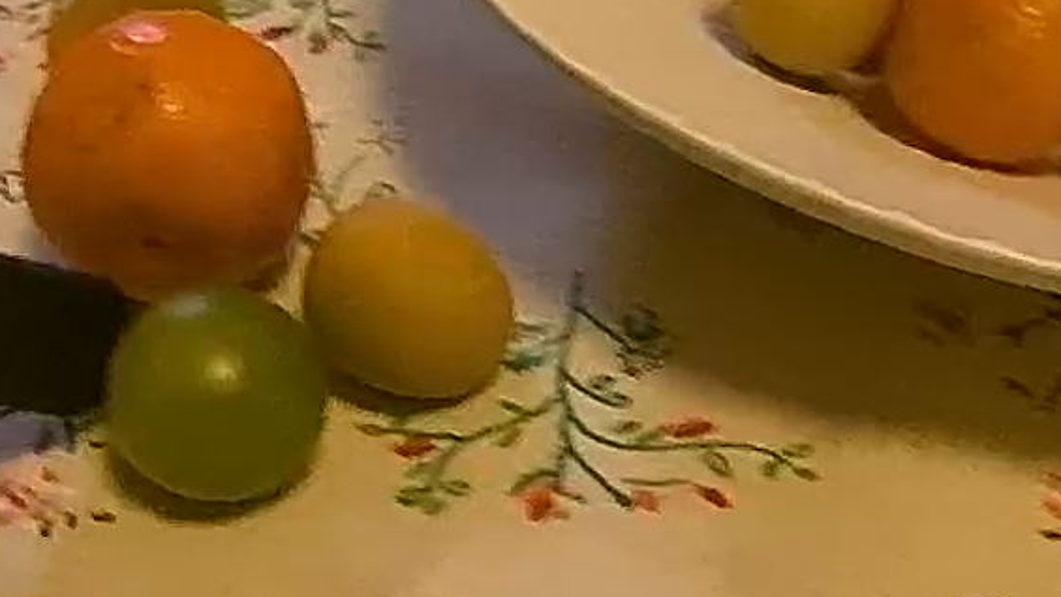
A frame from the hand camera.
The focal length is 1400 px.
Does moving the green fruit at (215, 395) leftward, as the camera sees it, eat into the gap between it and the tan fruit at (408, 297)? Format: JSON
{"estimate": "no"}
Measuring in pixels up from the bottom edge of the photo, is the green fruit at (215, 395) at a greater height than the tan fruit at (408, 297)? Format: JSON
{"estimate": "no"}
Which side of the green fruit at (215, 395) needs a block so the tan fruit at (408, 297) can't slide sideways into it, left or right, from the camera's view? Format: JSON
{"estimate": "right"}
